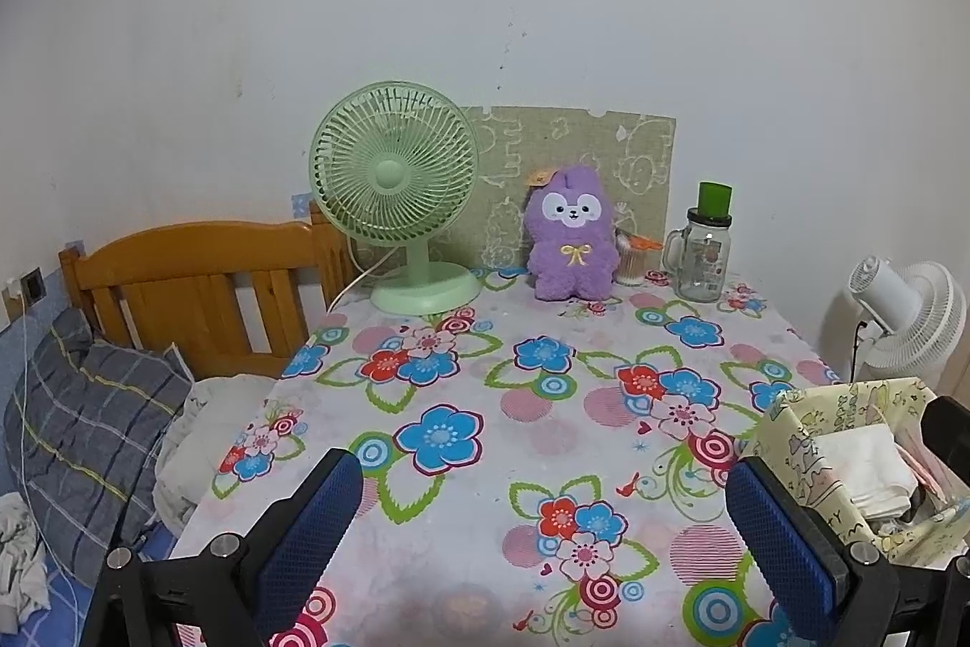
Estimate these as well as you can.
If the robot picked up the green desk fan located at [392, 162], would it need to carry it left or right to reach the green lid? Right.
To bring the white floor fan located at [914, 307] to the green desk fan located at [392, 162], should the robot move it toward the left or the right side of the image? Left.
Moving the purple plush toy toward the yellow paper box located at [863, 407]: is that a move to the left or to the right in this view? Right.
